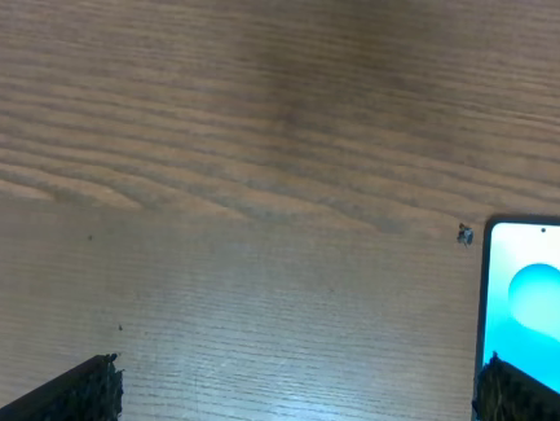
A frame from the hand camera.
gripper tip distance to the wooden side board at x=294, y=341 ... 19.7 centimeters.
range to the phone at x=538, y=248 from gripper tips ... 24.9 centimeters.
